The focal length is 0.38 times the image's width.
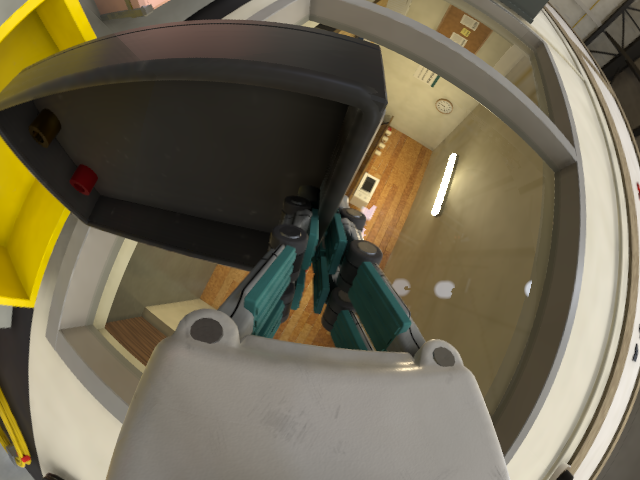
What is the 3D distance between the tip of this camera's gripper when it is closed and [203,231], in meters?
0.136

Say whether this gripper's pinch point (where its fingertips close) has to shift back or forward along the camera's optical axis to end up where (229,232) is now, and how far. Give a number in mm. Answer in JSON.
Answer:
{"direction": "forward", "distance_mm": 80}

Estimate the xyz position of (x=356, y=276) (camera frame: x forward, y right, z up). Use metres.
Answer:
(0.095, 0.015, -0.015)

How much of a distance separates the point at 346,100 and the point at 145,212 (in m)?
0.256

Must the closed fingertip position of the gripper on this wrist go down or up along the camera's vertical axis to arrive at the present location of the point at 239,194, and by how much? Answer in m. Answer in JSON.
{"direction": "up", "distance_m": 0.032}

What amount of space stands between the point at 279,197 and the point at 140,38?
14.1cm

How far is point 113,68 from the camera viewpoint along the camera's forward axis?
4.3 cm

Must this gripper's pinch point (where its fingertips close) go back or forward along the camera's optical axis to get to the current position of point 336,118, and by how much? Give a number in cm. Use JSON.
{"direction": "back", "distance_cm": 4.2}

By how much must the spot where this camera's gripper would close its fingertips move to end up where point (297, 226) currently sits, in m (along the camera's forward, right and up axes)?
(-0.049, -0.007, 0.002)

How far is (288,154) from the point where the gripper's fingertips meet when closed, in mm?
51

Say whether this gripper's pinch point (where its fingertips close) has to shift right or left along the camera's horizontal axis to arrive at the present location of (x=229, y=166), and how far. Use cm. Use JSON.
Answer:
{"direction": "left", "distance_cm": 5.9}

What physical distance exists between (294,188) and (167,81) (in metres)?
0.108

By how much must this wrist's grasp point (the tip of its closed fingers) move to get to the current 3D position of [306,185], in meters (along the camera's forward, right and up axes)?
(0.002, -0.006, 0.031)

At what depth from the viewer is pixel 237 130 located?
12.1cm

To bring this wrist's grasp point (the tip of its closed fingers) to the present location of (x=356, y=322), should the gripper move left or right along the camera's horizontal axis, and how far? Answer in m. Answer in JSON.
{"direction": "right", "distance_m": 0.019}

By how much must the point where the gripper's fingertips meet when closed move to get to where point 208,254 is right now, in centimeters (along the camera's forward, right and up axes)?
(6.6, -10.4, -1.7)

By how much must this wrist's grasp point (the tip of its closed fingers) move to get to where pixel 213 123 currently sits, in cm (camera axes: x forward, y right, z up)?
(-3.2, -5.7, 6.2)

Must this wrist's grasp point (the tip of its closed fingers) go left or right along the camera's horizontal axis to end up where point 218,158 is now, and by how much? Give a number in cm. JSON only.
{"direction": "left", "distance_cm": 6.4}

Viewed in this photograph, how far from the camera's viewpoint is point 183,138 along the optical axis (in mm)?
128

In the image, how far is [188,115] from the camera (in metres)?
0.111
